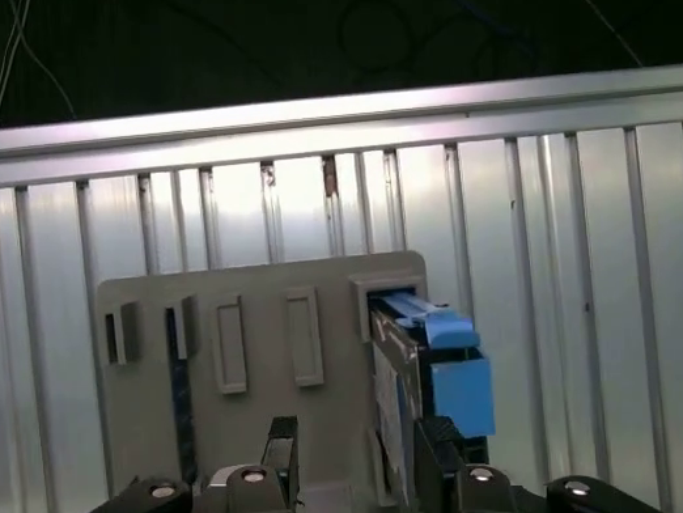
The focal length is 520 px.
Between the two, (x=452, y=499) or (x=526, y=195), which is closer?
(x=452, y=499)

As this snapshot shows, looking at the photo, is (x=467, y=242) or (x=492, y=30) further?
(x=492, y=30)

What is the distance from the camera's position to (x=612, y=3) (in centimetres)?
118.4

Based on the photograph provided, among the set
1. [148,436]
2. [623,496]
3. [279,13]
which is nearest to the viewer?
[623,496]

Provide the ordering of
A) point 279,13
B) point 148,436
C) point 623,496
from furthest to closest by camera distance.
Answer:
point 279,13
point 148,436
point 623,496

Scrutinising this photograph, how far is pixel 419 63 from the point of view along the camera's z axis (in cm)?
116.5

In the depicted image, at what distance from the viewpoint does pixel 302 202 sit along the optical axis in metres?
0.335

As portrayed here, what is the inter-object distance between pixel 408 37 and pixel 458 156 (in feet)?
3.054

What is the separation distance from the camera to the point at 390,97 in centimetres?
33.3

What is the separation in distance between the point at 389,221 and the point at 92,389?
0.721 feet

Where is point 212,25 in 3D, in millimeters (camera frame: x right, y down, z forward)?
(-290, -520, 1139)

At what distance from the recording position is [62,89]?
1132mm

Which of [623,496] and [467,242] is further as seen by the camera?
[467,242]

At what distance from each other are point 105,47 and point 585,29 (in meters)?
1.094

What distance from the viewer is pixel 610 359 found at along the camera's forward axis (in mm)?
346

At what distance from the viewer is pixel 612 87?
33.9cm

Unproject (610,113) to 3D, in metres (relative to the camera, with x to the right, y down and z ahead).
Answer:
(0.176, -0.094, 0.341)

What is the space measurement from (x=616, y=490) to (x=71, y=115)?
1276mm

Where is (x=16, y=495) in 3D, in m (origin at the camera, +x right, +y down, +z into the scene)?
(-0.210, 0.154, 0.330)

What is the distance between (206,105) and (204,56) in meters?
0.109

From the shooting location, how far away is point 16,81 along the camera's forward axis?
1.128 metres

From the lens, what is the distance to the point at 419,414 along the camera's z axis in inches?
7.42

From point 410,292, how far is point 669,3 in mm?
1295
